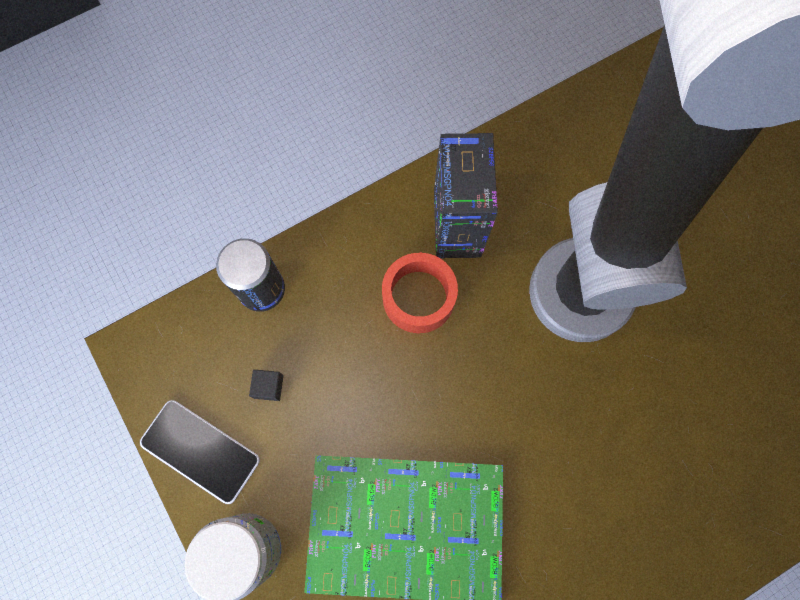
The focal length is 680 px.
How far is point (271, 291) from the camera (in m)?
0.881
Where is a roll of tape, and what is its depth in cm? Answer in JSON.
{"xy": [426, 267], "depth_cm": 93.0}
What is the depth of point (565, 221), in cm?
97.4
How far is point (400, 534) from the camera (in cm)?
85.4
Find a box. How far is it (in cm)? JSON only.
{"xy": [464, 194], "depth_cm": 80.1}
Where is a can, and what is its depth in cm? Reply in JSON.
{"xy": [250, 274], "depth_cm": 82.6}
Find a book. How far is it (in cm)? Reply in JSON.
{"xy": [405, 529], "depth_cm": 85.6}
